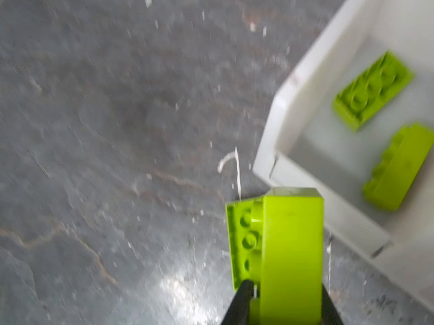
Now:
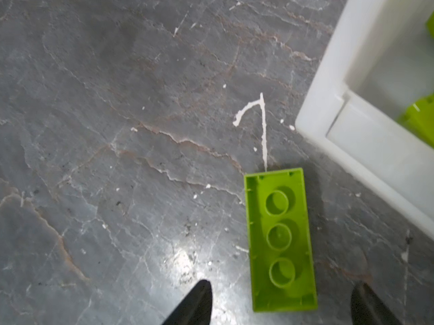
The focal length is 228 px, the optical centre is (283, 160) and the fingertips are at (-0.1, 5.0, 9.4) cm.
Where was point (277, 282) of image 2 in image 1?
[247, 272]
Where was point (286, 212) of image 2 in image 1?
[252, 226]
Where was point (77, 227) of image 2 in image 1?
[110, 247]
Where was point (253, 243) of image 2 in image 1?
[232, 248]
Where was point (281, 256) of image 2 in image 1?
[250, 254]
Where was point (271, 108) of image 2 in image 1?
[242, 159]
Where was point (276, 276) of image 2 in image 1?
[247, 267]
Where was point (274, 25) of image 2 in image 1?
[242, 103]
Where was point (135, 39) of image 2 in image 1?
[148, 113]
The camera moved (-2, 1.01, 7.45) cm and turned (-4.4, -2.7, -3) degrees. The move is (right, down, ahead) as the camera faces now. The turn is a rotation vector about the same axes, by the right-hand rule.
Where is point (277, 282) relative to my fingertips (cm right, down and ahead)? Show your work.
Same point in image 1: (247, 272)
Lens distortion: small, but non-square pixels can throw off triangulation
Depth by eye ≈ 11.2 cm
Right of the camera ≈ -0.3 cm
Down from the camera ≈ 5.6 cm
From the fingertips = (right, down, depth) - fingertips = (-0.3, 5.6, 11.2) - (-0.1, 5.0, 9.4) = (-0.2, 0.6, 1.8) cm
Between the fingers? maybe
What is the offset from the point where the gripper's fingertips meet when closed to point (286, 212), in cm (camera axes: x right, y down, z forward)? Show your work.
Same point in image 1: (252, 226)
Lens distortion: small
With the camera's turn undone = (252, 226) rotated by (4.4, 2.7, 3) degrees = (260, 206)
Disparity in x = 260 - 286 = -26 px
Pixels from centre = 260 - 283 = -23 px
Depth = (focal length · move right - pixels from centre · move ahead) / disparity = (228 · (-2) - (-23) · 7.45) / (-26) = (-456 - (-171.35)) / (-26) = -284.65 / (-26) = 10.9 cm
Right of the camera = (x - centre x) · depth / focal length = (286 - 283) · 10.9 / 228 = 0.1 cm
Down from the camera = (y - centre y) · depth / focal length = (212 - 160) · 10.9 / 228 = 2.5 cm
From the fingertips = (right, down, depth) - fingertips = (0.1, 2.5, 10.9) - (-0.1, 5.0, 9.4) = (0.2, -2.5, 1.5) cm
Between the fingers? no
